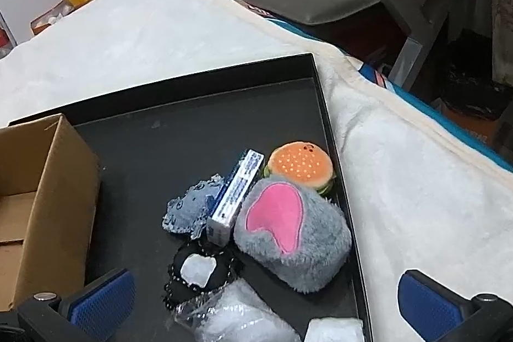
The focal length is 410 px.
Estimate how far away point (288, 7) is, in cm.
64.9
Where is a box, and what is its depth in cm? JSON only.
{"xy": [4, 233], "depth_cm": 39.1}
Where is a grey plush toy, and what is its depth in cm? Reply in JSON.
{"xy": [288, 228], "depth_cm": 27.4}
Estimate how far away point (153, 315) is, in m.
0.321
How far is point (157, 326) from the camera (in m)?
0.313
